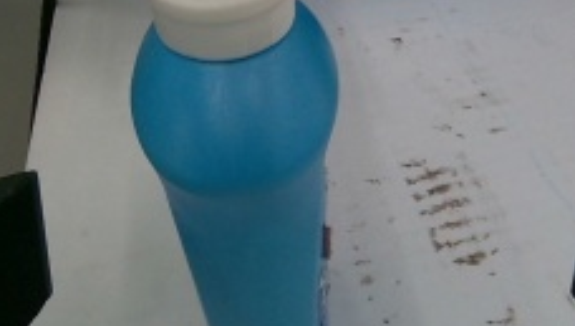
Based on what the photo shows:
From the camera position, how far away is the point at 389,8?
1.393 feet

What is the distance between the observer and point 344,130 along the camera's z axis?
34.3 cm

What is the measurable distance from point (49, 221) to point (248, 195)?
0.22 meters

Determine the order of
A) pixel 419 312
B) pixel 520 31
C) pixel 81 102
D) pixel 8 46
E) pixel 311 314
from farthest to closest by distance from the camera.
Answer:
pixel 8 46, pixel 520 31, pixel 81 102, pixel 419 312, pixel 311 314

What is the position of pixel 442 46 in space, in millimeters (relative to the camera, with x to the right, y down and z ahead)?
(109, -82, 393)

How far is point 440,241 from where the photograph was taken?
28.9 cm

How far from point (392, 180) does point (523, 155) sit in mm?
79

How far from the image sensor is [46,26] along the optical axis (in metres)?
0.44

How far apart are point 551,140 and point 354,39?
0.492 feet

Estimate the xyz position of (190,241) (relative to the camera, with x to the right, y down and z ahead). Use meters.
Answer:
(-0.026, 0.021, 0.147)

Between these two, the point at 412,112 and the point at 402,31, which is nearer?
the point at 412,112

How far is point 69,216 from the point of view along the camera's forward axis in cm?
30.9

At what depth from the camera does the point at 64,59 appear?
0.40 meters

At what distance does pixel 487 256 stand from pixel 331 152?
0.342ft

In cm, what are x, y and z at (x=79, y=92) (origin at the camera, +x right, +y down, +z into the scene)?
(-14.7, -5.0, 37.8)

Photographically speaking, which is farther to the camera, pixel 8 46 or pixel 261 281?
pixel 8 46

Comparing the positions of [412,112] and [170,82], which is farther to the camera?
[412,112]

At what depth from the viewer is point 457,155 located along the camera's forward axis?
1.072 feet

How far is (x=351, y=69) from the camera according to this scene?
0.38 metres

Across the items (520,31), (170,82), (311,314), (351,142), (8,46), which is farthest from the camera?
(8,46)

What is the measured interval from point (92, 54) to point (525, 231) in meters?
0.32

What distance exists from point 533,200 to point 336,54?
0.541 feet

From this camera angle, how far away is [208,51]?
0.373ft
